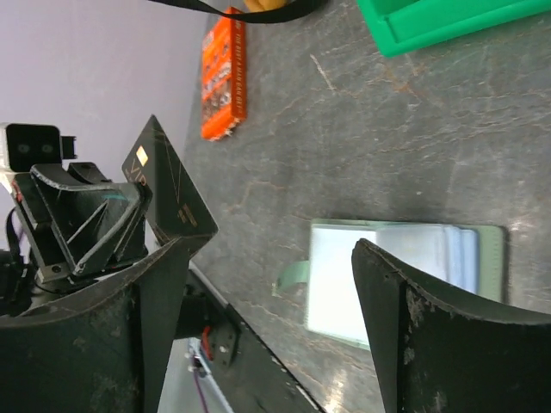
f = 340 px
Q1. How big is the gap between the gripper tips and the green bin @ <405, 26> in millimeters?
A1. roughly 184 mm

